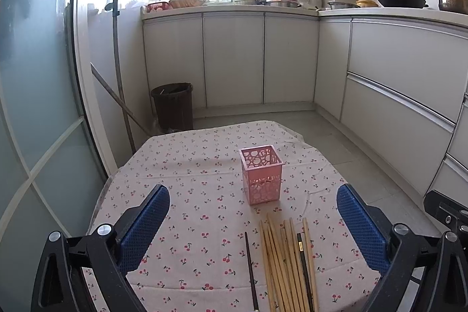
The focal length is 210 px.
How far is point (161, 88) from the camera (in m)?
1.197
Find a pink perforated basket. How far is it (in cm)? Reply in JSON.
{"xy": [257, 186], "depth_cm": 40.4}
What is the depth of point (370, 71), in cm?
88.6
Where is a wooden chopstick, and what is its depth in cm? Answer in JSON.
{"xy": [264, 250], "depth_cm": 31.9}
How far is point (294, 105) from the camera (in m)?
1.563
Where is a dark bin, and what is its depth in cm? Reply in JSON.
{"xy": [173, 102], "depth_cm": 107.2}
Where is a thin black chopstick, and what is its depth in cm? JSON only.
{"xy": [253, 286], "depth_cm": 25.5}
